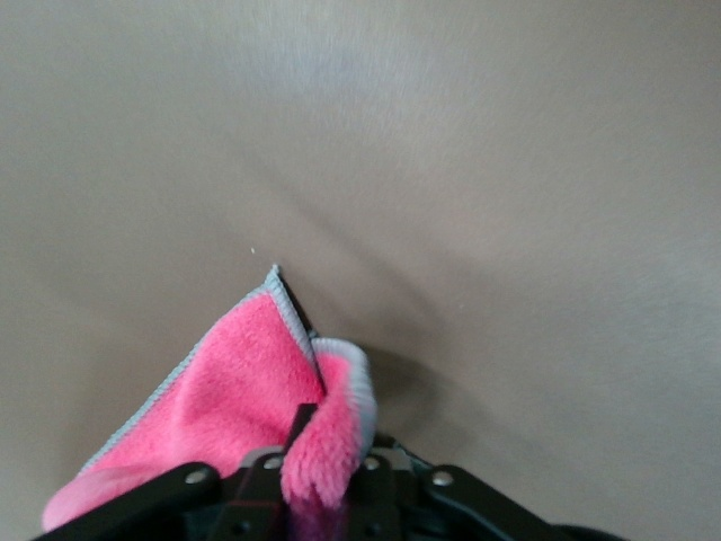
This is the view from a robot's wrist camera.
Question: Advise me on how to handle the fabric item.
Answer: Keep a firm pinch on the folded fabric so it doesn't slip out, and move it slowly so the loose corner doesn't snag.

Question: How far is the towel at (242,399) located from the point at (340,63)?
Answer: Roughly 12.9 centimeters.

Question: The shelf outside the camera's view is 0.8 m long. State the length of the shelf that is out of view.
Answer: The shelf is 0.8 m long.

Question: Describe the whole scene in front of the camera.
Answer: A black gripper at the bottom of the view is holding a fluffy pink cloth with a grey-blue stitched edge. Behind it is a plain, greyish-beige surface with soft shadows and a faint sheen. Nothing else stands out on the surface.

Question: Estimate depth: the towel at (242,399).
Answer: Roughly 16.1 centimeters.

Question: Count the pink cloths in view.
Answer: One

